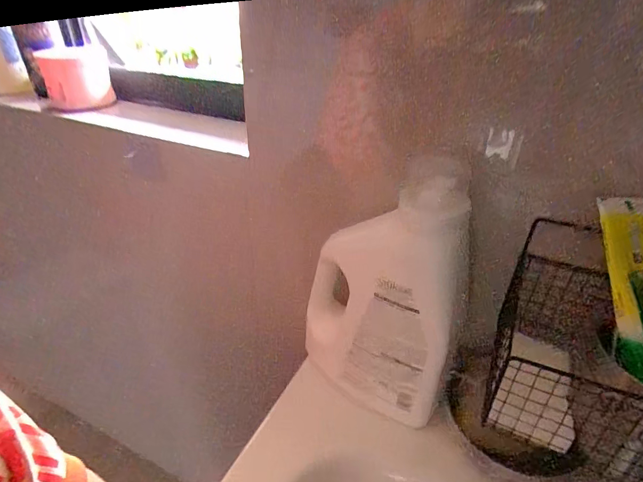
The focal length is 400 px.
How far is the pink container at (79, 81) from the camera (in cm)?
66.6
